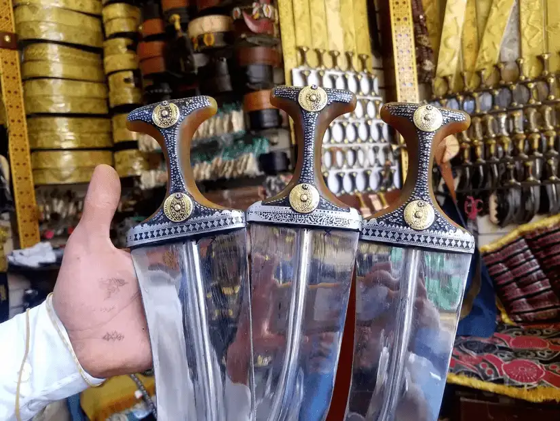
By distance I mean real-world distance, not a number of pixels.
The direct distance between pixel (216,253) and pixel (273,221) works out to 2 in.
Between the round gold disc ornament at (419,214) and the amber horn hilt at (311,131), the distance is 4 in.
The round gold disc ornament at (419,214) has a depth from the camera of 16 in.
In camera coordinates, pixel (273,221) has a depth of 16 in.
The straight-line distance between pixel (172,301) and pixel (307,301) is 4 in.
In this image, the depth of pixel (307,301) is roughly 16 in.
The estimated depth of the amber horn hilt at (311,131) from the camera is 16 in.
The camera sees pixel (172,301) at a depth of 16 in.
